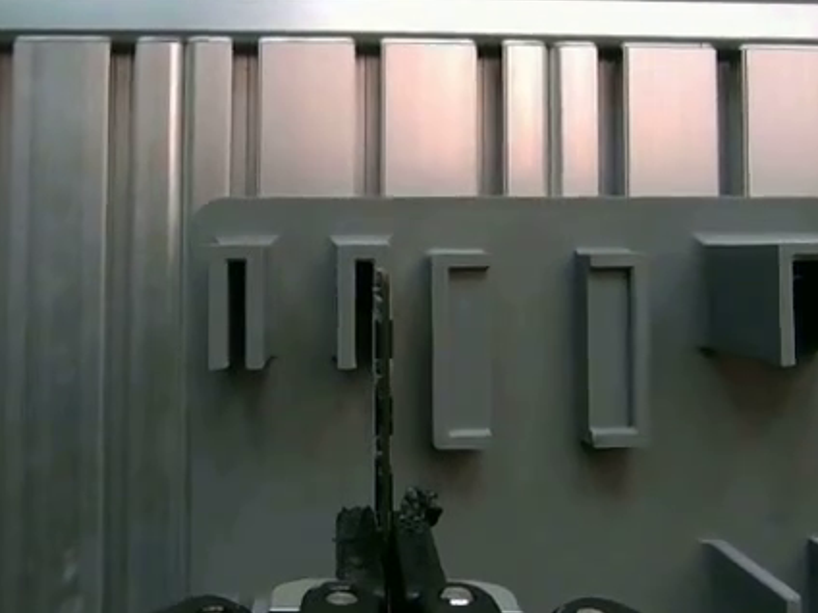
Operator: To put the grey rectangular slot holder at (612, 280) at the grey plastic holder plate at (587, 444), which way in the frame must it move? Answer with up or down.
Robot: Down
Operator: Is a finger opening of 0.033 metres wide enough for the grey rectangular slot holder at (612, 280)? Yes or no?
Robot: Yes
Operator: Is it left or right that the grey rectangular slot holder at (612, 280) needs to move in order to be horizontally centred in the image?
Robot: Left
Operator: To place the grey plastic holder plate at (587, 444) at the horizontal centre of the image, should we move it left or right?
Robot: Left
